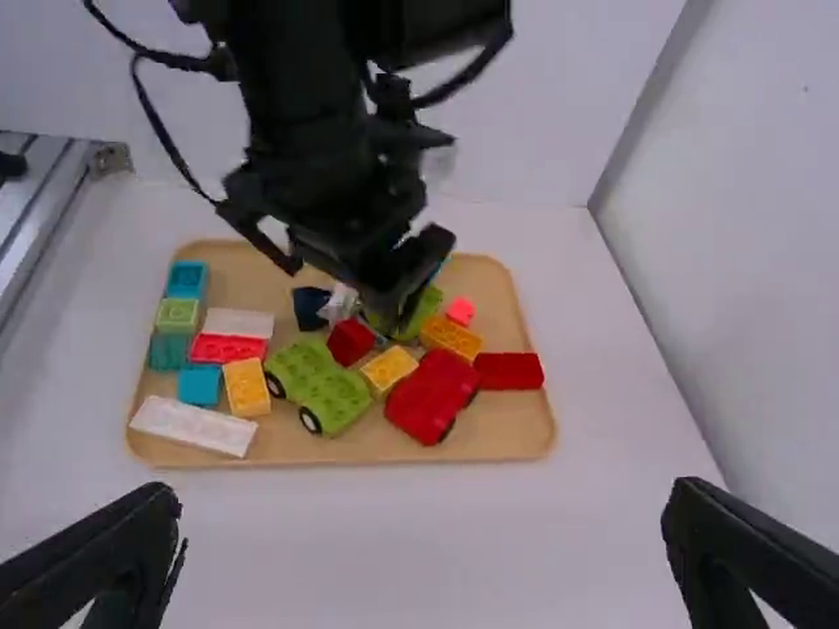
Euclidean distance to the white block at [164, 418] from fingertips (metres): 0.39
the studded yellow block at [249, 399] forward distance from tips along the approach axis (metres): 0.30
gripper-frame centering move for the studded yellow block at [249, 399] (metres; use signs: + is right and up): (-0.15, -0.18)
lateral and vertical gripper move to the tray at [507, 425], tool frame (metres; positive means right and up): (0.08, -0.23)
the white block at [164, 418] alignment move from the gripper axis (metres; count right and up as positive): (-0.21, -0.19)
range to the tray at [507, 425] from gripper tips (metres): 0.41
